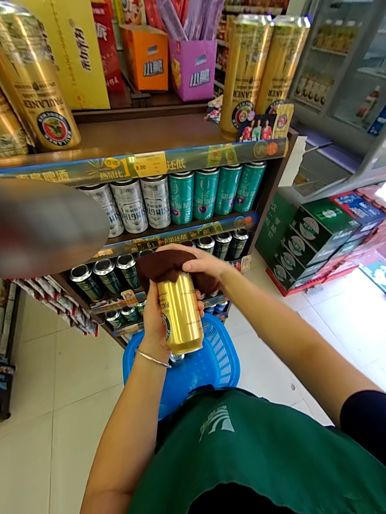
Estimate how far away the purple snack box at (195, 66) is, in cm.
51.9
